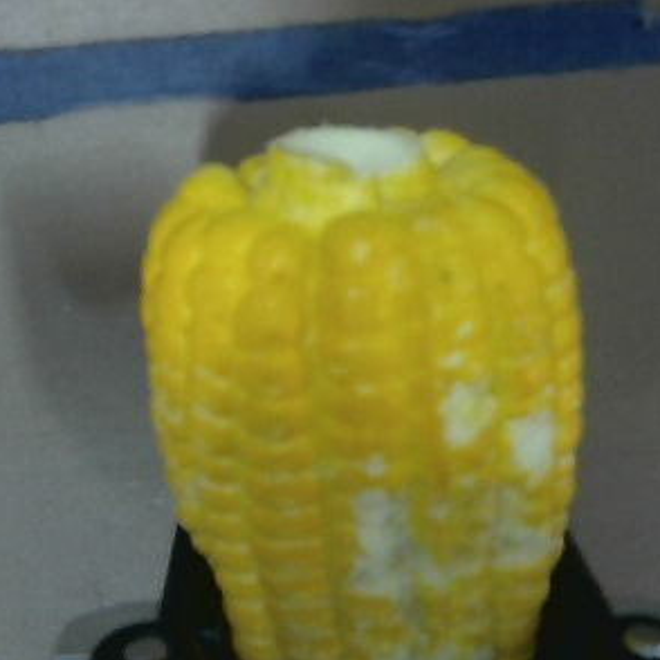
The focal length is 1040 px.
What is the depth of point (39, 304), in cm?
15.5
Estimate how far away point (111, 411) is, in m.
0.162
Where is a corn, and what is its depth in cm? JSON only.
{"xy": [362, 313], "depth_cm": 10.9}
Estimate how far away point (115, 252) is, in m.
0.153
